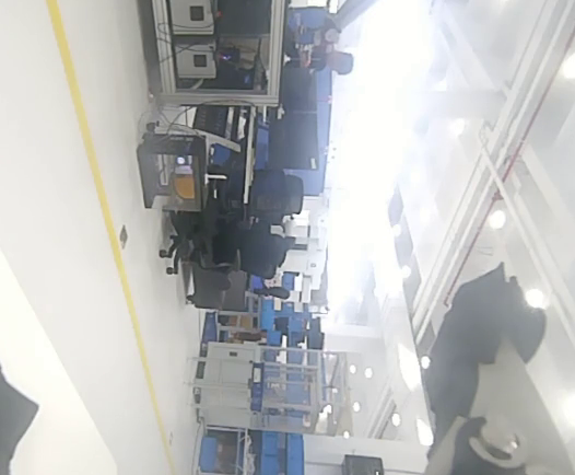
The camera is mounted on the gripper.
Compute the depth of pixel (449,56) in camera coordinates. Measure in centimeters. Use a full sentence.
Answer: Along the camera's viewing axis, pixel (449,56) is 755.8 cm out.
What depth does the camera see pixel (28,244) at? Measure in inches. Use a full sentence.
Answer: The distance between the lens and pixel (28,244) is 68.8 in.
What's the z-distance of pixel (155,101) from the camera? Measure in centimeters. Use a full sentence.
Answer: From the viewpoint of this photo, pixel (155,101) is 337.6 cm away.
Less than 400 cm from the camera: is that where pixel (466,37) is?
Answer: no
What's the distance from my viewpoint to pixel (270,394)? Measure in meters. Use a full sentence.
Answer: Pixel (270,394) lies at roughly 6.044 m from the camera.
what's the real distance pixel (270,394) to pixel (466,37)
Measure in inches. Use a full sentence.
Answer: distance from pixel (270,394) to pixel (466,37) is roughly 225.2 in
